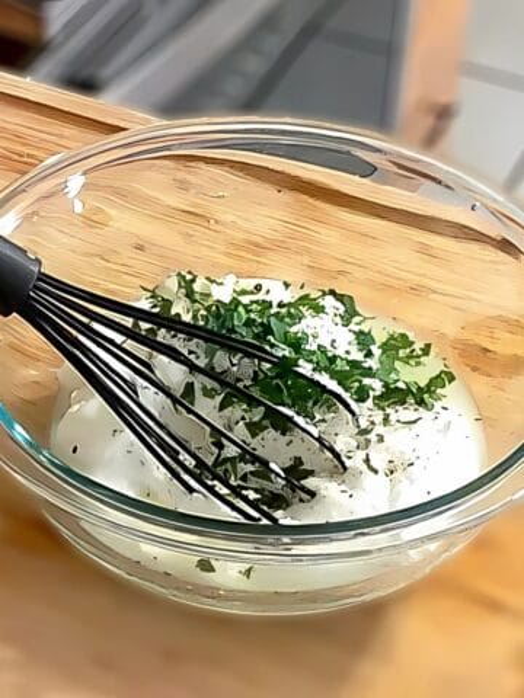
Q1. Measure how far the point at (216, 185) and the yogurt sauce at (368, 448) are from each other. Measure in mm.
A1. 167 mm

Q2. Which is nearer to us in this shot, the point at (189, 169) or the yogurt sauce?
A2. the yogurt sauce

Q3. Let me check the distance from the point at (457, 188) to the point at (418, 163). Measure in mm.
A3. 19 mm

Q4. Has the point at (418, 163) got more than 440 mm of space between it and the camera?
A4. yes

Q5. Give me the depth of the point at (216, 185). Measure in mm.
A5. 839 mm

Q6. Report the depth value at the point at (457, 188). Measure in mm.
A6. 818 mm

